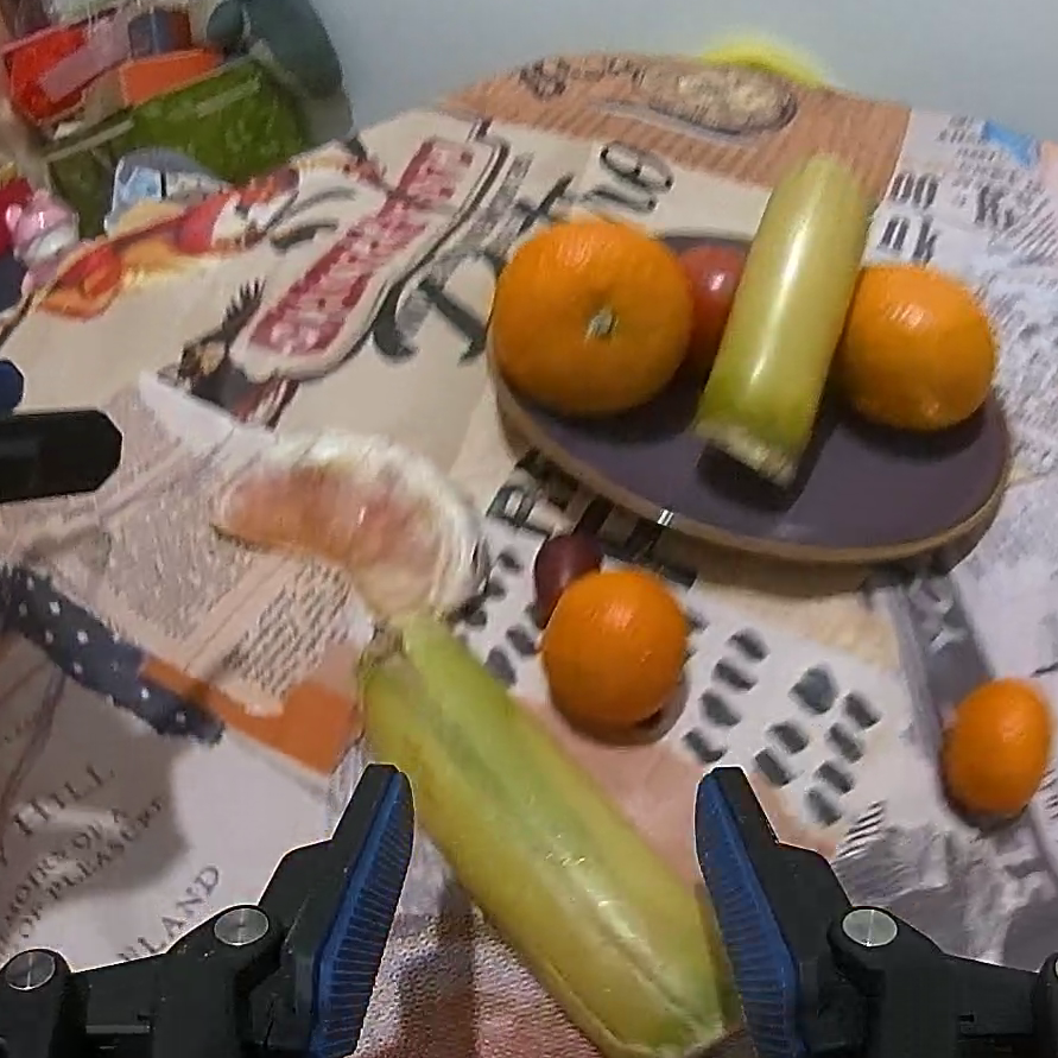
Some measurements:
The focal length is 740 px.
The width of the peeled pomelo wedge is 0.04 m.
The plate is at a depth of 0.22 m.
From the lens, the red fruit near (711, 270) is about 0.23 m away.
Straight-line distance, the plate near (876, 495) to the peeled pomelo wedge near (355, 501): 0.16 m.
